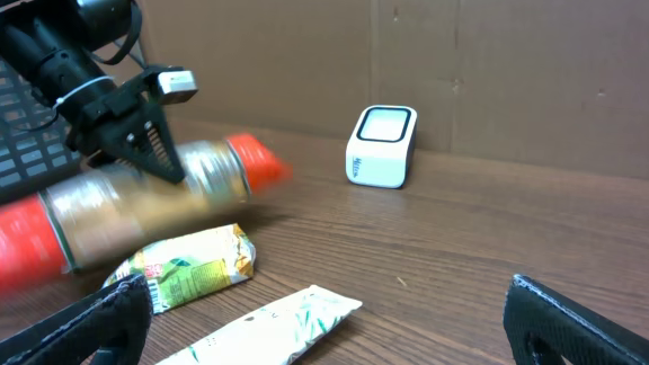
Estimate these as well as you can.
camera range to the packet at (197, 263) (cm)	34.8
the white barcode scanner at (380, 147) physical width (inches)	3.6
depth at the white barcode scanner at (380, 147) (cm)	52.3
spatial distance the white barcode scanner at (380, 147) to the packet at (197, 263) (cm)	29.0
